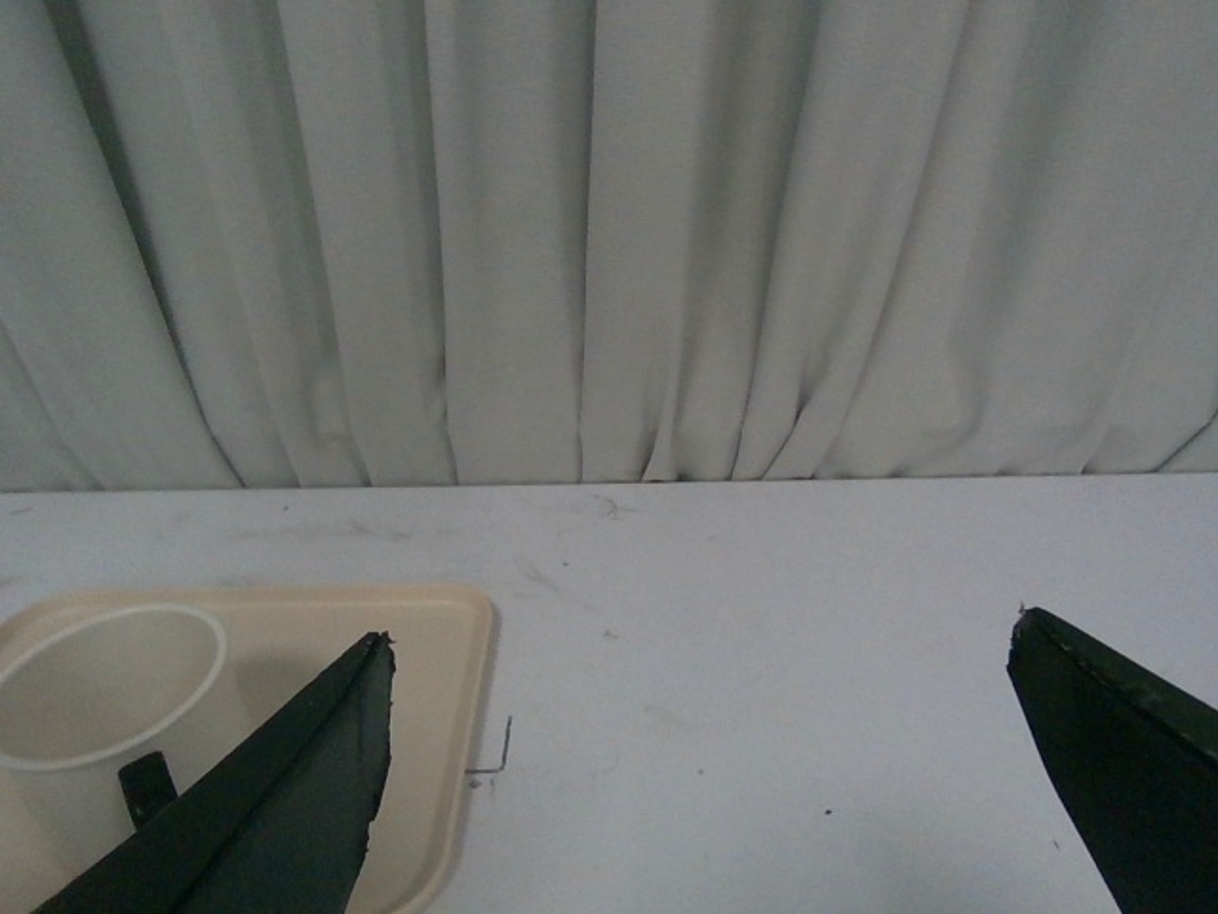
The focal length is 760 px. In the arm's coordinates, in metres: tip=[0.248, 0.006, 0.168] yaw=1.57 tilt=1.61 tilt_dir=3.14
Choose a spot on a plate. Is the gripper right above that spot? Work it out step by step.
Plate: pixel (448, 764)
Where the gripper would land: below the picture
Error right in the picture ~ -0.095 m
Error up in the picture ~ 0.195 m
Picture right, in the arm's axes = (cos(yaw), sin(yaw)) = (cos(1.57), sin(1.57)) = (0.001, 1.000)
Picture up, in the arm's axes = (-sin(yaw), cos(yaw)) = (-1.000, 0.001)
Move = error right * picture right + error up * picture up = -0.095 * (0.001, 1.000) + 0.195 * (-1.000, 0.001) = (-0.195, -0.095) m
Goal = tip + move = (0.248, 0.006) + (-0.195, -0.095) = (0.053, -0.089) m
Length of the move = sqrt((-0.195)**2 + (-0.095)**2) = 0.217 m
Lined up (within 0.02 m)? 0.217 >= 0.02, so no
